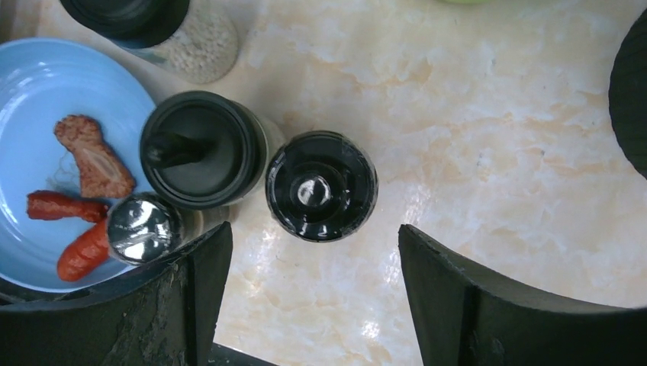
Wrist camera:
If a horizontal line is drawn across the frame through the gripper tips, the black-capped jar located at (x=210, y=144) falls above it.
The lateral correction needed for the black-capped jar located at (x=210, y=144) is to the left.
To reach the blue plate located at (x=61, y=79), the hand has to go left.
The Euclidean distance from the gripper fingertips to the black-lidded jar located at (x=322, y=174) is 25 mm.
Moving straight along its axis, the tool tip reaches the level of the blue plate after 158 mm.
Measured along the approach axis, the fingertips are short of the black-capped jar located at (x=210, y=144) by 41 mm.
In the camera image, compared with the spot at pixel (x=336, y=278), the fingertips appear higher.
